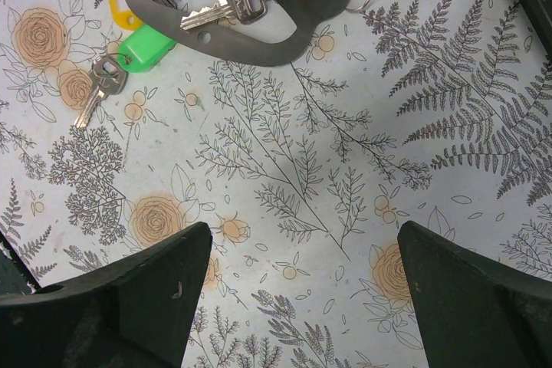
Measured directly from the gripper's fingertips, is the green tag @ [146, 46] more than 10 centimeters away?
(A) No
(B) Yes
(B) Yes
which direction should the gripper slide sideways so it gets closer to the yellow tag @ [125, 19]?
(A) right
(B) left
(B) left
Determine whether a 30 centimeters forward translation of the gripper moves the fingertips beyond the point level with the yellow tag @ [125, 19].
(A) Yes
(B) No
(A) Yes
